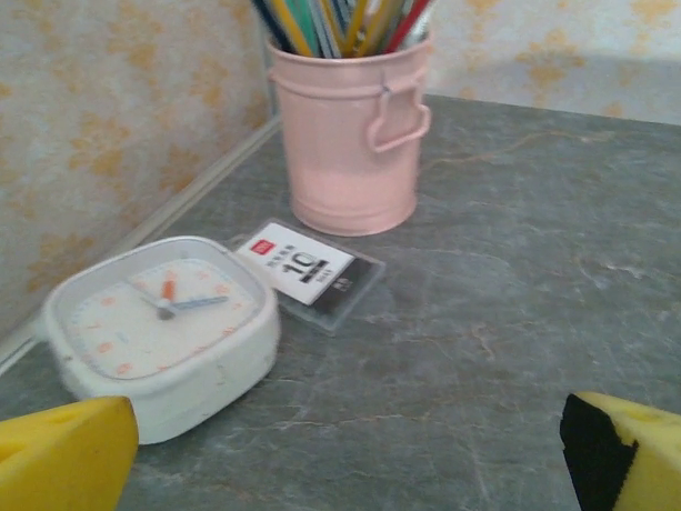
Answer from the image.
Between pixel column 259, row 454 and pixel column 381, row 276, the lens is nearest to pixel column 259, row 454.
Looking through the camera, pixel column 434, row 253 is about 27.6 cm away.
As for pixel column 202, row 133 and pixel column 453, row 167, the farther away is pixel column 202, row 133.
